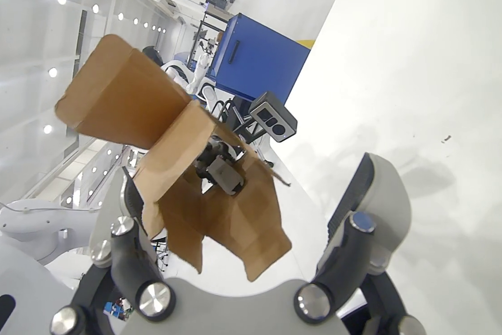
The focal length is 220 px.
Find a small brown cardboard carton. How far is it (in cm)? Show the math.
Position in the image: (108, 102)
Edge pixels: (73, 80), (276, 259)
Size in the image = √((276 − 73)² + (259 − 80)²) = 271 px
Actual size ≈ 19.4 cm
Depth = focal length × actual size ÷ size in the image = 220 × 19.4 ÷ 271 = 15.7 cm
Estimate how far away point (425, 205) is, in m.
0.27
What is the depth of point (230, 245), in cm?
18.0
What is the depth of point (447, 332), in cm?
20.6
